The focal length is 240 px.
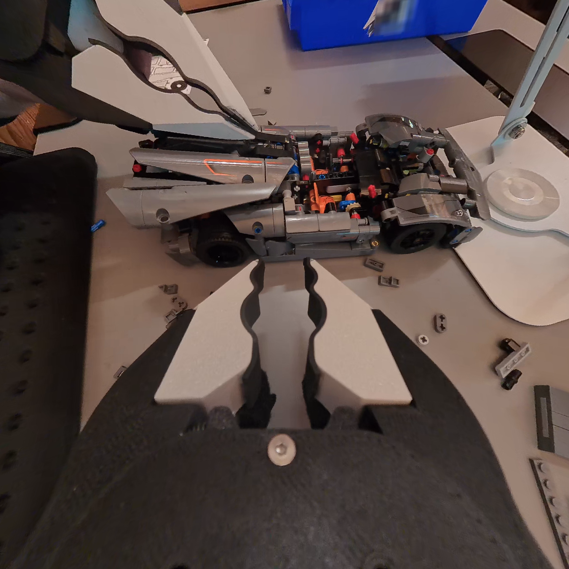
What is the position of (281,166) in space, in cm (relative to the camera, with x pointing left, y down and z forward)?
(0.2, -8.2, 16.6)

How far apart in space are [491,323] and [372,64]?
0.390 metres

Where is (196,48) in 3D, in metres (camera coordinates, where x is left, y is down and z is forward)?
(0.049, -0.132, 0.134)

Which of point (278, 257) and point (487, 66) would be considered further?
point (487, 66)

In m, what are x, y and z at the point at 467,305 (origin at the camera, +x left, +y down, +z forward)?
(-0.149, 0.017, 0.194)

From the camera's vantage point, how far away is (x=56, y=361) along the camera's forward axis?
17.5cm

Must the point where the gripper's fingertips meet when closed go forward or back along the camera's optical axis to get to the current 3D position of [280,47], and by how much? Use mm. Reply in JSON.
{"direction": "forward", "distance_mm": 231}

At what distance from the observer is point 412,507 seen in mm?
42

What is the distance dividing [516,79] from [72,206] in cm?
55.9

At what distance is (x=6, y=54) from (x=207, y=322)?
17.1cm

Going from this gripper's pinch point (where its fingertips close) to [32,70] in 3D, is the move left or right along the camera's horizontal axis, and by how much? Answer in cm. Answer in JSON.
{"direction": "left", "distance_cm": 13.4}

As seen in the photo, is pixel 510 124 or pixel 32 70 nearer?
pixel 32 70

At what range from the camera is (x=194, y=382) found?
0.067 metres

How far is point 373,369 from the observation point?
0.071 m

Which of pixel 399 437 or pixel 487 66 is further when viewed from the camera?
pixel 487 66

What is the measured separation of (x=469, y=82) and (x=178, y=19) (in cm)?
38.1

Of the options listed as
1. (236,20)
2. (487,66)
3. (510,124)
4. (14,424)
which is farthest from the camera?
(236,20)

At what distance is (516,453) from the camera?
0.152 m

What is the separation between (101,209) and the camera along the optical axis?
0.257m

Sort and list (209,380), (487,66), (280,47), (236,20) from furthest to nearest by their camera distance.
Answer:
1. (236,20)
2. (280,47)
3. (487,66)
4. (209,380)

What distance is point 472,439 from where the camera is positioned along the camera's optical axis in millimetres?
55

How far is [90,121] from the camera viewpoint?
12.70 inches

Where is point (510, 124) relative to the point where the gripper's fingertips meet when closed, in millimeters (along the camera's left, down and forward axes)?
(-225, -145, 86)

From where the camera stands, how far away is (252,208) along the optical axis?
0.171 m

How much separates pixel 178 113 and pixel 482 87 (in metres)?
0.396

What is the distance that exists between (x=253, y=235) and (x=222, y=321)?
0.346ft

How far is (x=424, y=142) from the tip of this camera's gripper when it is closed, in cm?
16.3
